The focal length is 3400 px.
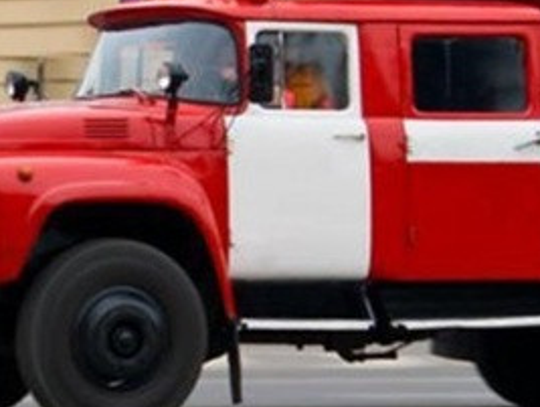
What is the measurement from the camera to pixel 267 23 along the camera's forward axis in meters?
17.5

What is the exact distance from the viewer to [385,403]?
66.9 feet

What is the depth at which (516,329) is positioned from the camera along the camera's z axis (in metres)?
18.4

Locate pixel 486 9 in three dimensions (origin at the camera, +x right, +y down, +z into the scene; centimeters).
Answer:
(115, -103, 1805)

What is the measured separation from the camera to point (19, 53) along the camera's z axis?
50855mm

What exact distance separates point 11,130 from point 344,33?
1.92 metres

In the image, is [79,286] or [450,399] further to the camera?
[450,399]

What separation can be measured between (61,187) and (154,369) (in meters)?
1.03

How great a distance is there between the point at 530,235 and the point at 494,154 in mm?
470

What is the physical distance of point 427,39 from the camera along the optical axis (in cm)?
1788

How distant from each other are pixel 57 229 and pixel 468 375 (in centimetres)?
794

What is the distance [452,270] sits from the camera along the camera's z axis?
58.0 feet

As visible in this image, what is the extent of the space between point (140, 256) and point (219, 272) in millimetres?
453

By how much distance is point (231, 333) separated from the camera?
17229mm

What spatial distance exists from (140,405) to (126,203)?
3.28ft

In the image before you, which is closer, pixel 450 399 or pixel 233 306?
pixel 233 306

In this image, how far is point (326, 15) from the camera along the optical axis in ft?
57.8

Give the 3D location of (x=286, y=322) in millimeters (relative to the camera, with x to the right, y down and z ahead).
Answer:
(83, 610, 17384)

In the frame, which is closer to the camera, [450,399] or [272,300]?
[272,300]

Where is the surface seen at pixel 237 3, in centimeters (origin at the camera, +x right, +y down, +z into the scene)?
(-17, -104, 1755)

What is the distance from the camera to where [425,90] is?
17.8 m
